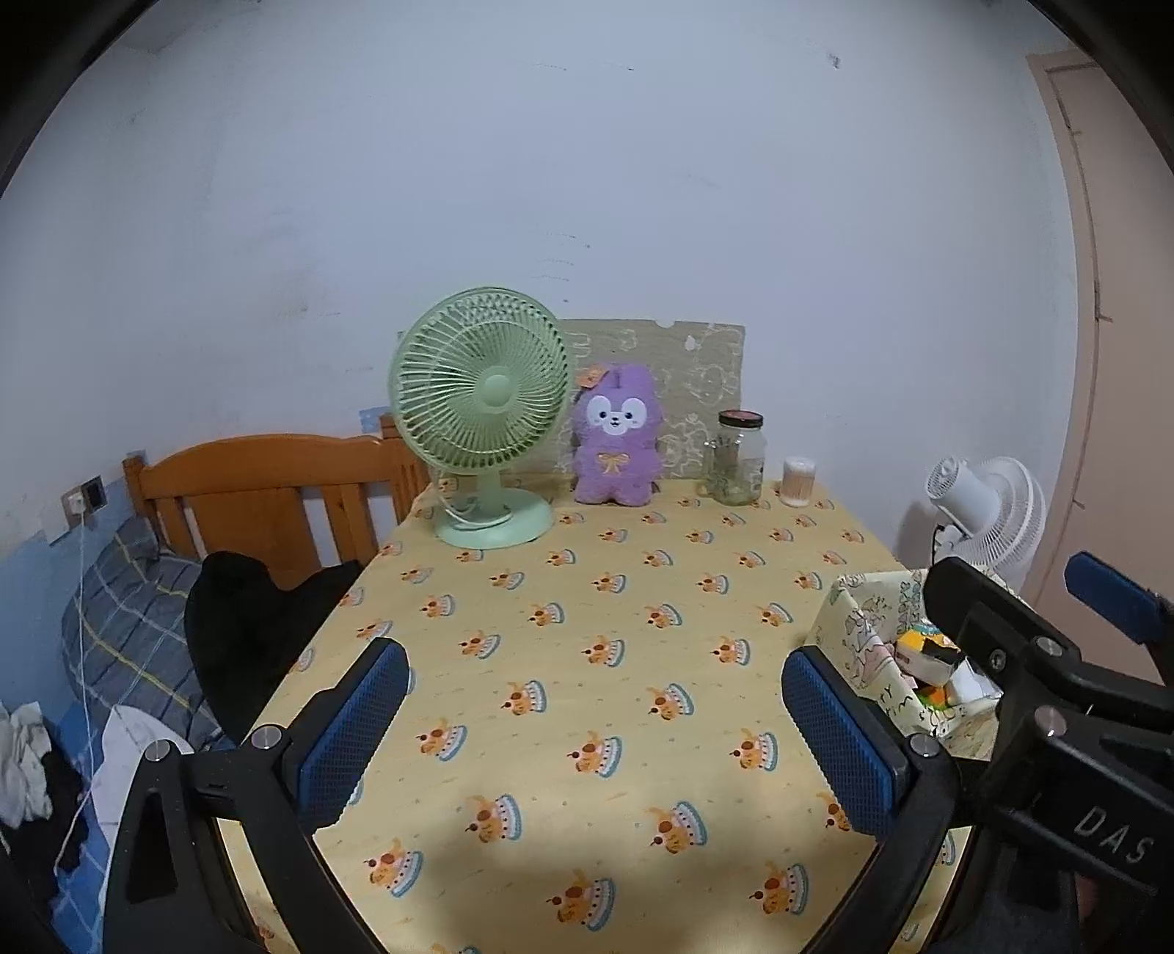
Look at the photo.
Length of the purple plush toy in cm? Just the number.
22.4
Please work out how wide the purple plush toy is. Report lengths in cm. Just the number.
12.4
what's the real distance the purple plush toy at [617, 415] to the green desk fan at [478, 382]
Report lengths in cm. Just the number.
27.6
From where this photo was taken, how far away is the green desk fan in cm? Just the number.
45.7
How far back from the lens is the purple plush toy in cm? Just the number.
68.2
